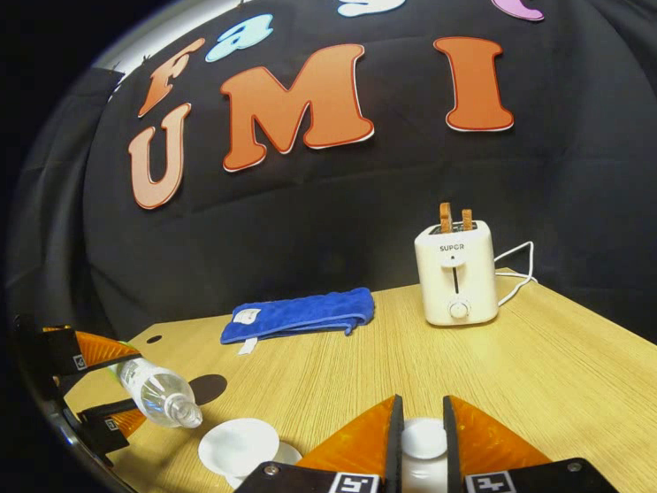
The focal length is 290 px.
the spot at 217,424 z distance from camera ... 0.281 m
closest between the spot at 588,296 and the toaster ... the toaster
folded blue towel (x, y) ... 301,313
